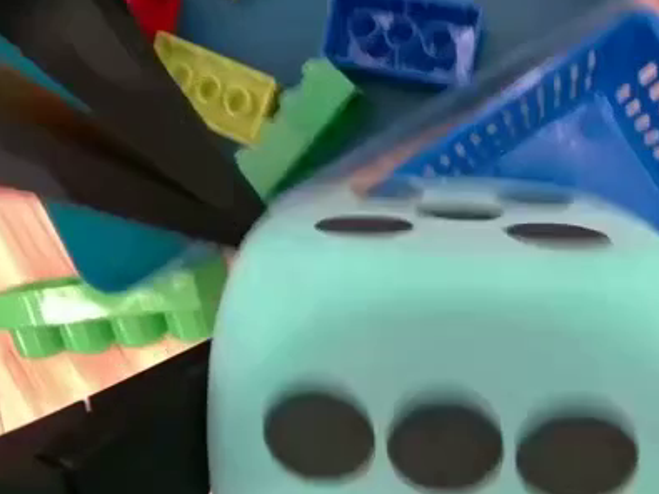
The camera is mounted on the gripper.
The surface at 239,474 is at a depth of 0.080m.
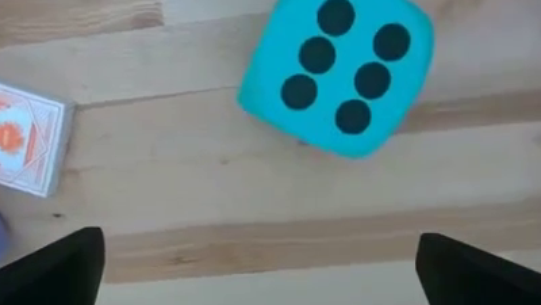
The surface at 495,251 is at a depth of 0.318m.
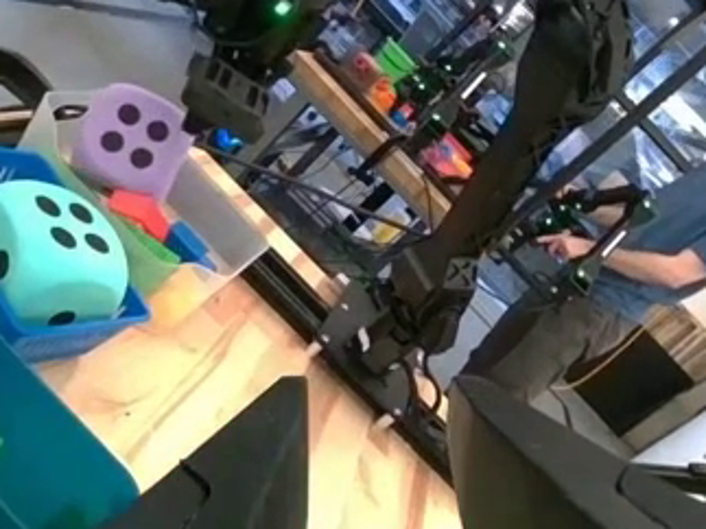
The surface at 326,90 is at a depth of 1.935m.
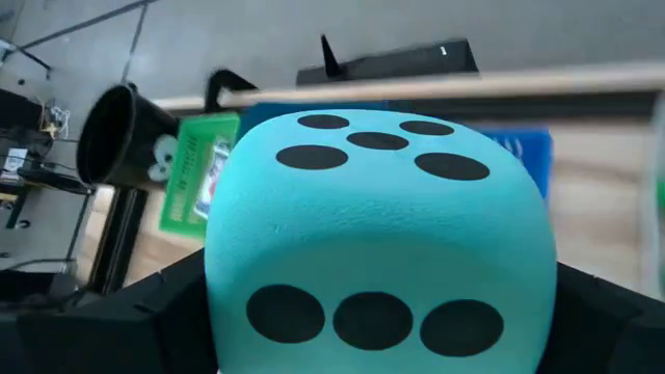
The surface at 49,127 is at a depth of 2.761m.
